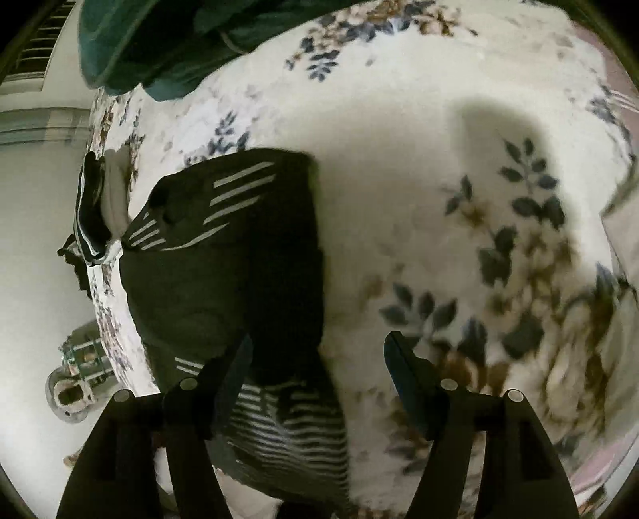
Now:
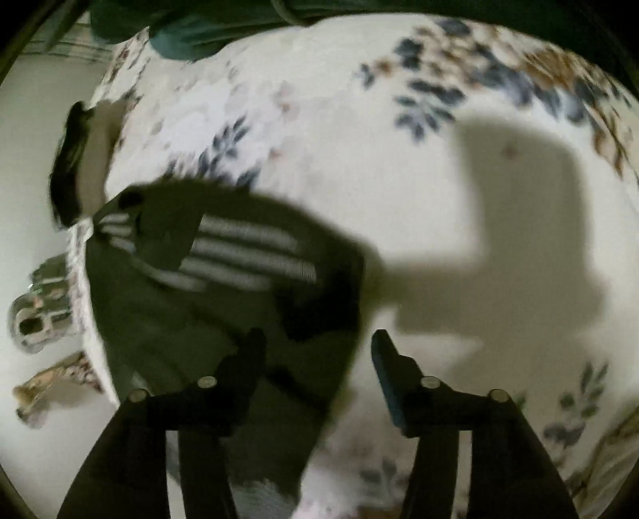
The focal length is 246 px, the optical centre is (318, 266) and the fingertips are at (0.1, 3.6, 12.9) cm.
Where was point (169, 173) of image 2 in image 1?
[187, 167]
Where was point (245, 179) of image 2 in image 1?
[241, 141]
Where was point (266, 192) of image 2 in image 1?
[255, 141]
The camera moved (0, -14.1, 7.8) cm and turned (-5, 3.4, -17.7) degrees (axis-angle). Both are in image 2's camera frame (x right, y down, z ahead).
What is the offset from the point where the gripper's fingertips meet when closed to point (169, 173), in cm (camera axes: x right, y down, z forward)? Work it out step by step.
In image 1: (187, 167)
Lens distortion: too large to triangulate
Estimated depth ≈ 20.9 cm
Right of the camera ≈ -15.6 cm
Down from the camera ≈ -9.7 cm
From the fingertips = (right, down, depth) − fingertips = (-15.6, -9.7, 20.9) − (0.1, 3.6, 12.9) = (-15.7, -13.3, 8.0) cm
Between the fingers? no
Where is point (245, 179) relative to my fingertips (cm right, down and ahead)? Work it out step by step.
In image 1: (241, 141)
Lens distortion: too large to triangulate
Estimated depth ≈ 16.9 cm
Right of the camera ≈ -5.4 cm
Down from the camera ≈ -6.4 cm
From the fingertips = (right, down, depth) − fingertips = (-5.4, -6.4, 16.9) − (0.1, 3.6, 12.9) = (-5.5, -10.0, 4.0) cm
Between the fingers? no
